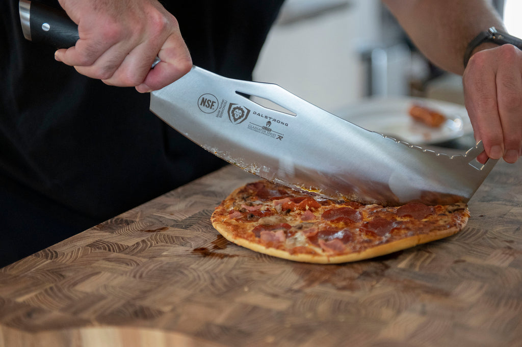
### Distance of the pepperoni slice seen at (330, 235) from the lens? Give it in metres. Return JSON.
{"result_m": 0.702}

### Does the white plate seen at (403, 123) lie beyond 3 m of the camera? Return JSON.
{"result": false}

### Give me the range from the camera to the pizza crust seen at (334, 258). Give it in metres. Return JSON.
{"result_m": 0.668}

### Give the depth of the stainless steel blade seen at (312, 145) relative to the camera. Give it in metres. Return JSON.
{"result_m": 0.762}

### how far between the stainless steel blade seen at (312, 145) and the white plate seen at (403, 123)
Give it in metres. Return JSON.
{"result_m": 0.498}

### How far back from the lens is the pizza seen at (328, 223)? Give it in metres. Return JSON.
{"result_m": 0.727}

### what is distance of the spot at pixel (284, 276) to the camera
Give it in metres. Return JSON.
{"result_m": 0.662}

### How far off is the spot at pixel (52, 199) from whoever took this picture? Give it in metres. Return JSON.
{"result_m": 0.846}

